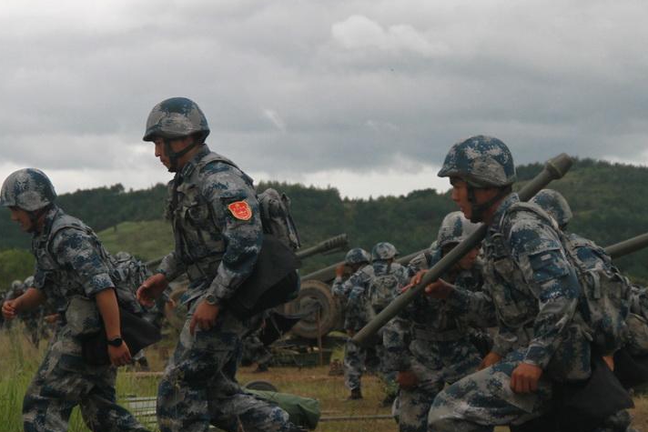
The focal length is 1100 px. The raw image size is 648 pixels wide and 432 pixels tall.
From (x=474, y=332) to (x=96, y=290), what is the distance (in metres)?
3.11

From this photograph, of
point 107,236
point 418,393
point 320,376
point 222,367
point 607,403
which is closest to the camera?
point 607,403

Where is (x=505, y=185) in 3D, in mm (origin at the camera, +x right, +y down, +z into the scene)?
(904, -154, 5503)

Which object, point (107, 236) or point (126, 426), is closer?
point (126, 426)

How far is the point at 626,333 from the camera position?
232 inches

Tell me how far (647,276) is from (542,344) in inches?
2039

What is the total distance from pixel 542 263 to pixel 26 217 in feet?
10.4

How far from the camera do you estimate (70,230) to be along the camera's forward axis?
629 centimetres

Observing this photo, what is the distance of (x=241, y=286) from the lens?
573cm

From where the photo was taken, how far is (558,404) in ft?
17.0

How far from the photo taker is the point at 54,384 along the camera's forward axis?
628 cm

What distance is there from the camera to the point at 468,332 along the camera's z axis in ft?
26.1

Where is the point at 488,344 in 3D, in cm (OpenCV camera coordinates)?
(122, 95, 820)

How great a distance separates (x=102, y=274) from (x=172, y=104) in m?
1.03

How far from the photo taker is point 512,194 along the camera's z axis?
561 cm

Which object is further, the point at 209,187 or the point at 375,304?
the point at 375,304

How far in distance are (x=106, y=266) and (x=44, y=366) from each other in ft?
2.28

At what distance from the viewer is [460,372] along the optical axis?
25.8 feet

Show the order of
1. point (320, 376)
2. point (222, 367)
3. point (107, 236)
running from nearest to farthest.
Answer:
1. point (222, 367)
2. point (320, 376)
3. point (107, 236)

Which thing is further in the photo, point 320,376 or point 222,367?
point 320,376

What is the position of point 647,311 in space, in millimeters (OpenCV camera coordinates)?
(2152, 636, 7364)

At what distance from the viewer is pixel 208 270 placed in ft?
19.8

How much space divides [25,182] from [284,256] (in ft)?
5.68
